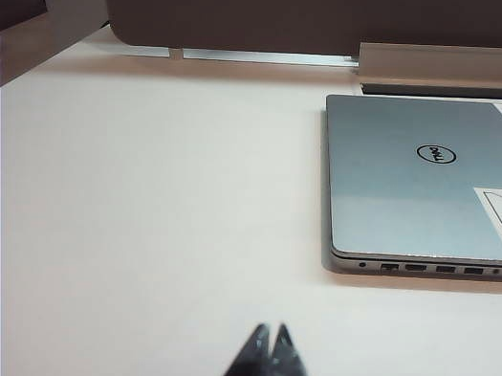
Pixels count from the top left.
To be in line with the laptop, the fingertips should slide 122 mm right.
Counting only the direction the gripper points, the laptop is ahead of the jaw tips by 273 mm.
